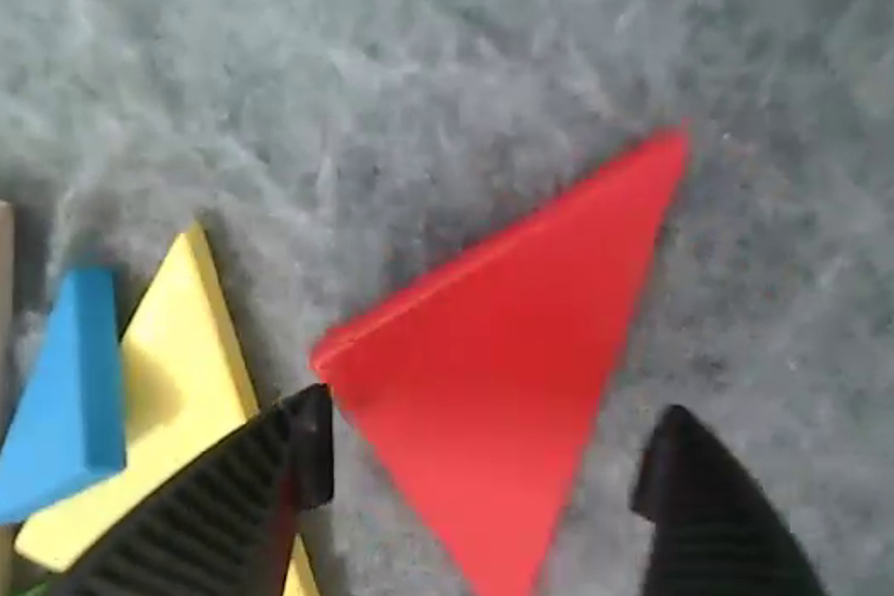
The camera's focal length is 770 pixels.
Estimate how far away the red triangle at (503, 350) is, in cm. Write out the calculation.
Physical span ≈ 4.0 cm
Edge pixels: (377, 306), (604, 386)
Span in the image = √((604 − 377)² + (386 − 306)²) = 241 px
Distance from the camera = focal length × physical span / span in the image = 770 × 4.0 / 241 = 12.8 cm
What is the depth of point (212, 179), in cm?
12.7
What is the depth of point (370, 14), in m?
0.12
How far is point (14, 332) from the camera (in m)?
0.13
